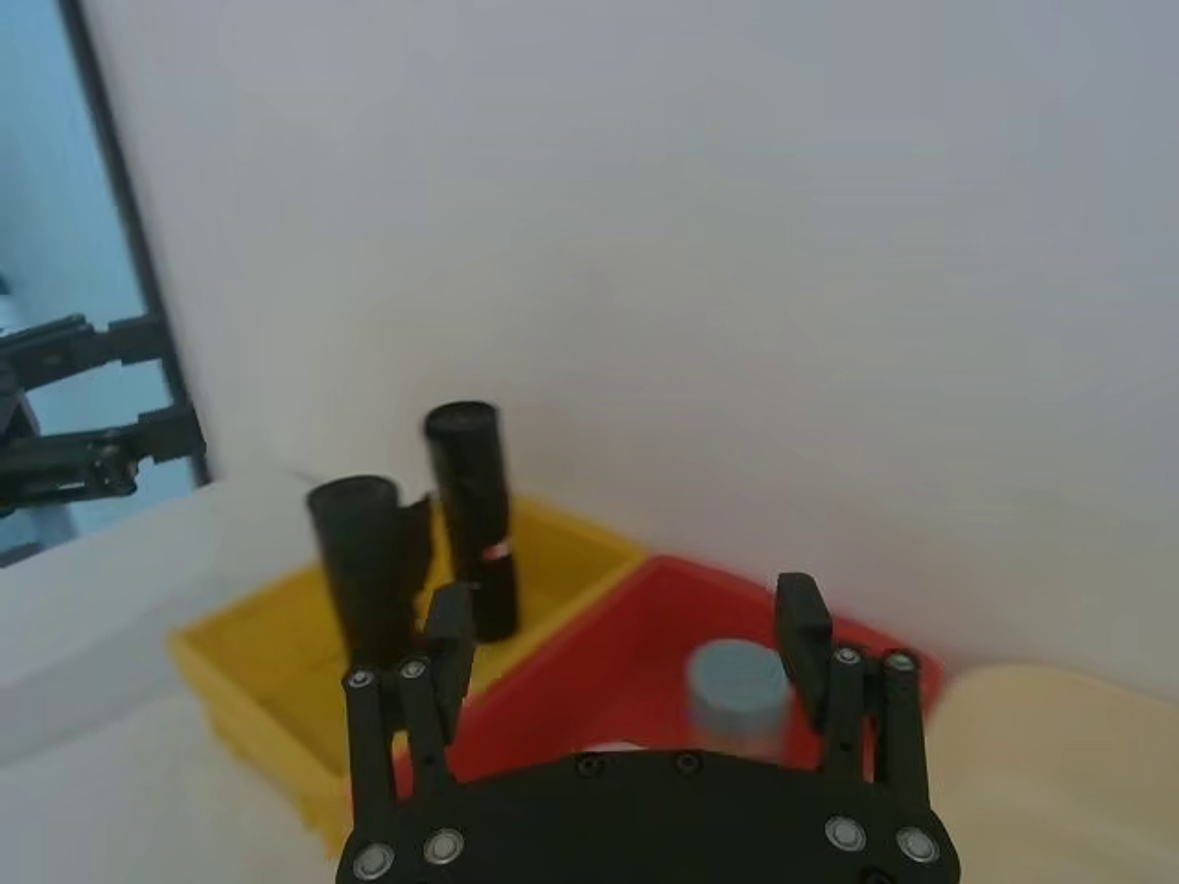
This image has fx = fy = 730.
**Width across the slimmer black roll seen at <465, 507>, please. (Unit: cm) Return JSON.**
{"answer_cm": 4.0}

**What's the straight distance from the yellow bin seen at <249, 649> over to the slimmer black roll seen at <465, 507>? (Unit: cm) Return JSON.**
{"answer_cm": 15.9}

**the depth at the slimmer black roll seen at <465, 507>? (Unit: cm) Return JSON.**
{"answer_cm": 44.4}

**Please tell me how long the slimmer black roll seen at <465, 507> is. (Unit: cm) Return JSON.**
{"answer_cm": 16.4}

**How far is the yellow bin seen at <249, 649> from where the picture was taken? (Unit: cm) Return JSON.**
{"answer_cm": 44.1}

